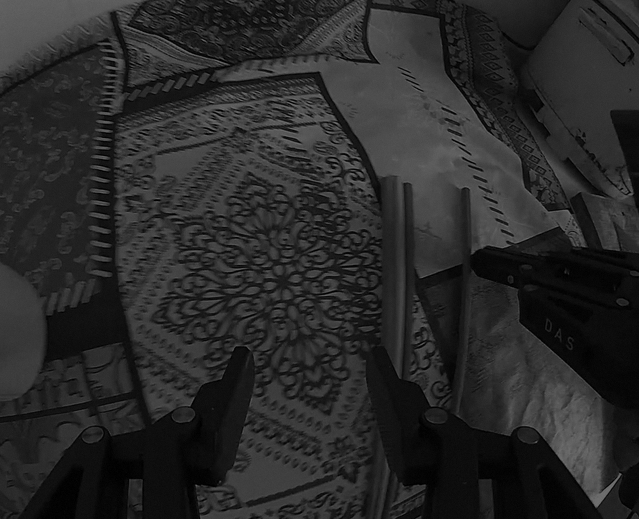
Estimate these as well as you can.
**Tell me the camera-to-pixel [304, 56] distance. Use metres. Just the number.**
0.242

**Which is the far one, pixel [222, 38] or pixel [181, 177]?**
pixel [222, 38]

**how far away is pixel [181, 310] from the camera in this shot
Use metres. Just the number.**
0.156

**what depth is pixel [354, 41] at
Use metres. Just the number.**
0.273

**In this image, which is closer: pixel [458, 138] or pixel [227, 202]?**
pixel [227, 202]

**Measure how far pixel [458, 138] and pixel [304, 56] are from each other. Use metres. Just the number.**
0.156

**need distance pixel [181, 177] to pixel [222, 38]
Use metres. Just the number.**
0.166

